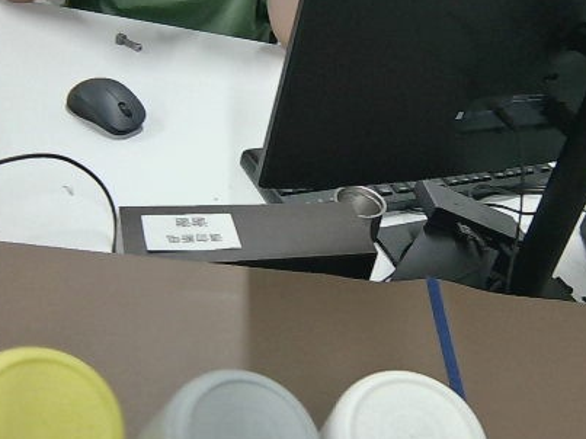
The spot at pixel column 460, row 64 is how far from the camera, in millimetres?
Approximately 541 mm.
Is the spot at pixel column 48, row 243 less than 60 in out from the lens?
Yes
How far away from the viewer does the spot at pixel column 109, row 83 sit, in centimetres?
85.2 cm or so.
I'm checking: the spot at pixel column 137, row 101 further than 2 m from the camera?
No
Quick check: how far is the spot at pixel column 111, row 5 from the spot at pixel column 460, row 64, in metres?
Close to 0.813 m.
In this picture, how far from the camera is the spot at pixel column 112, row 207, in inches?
The depth is 26.5 in.
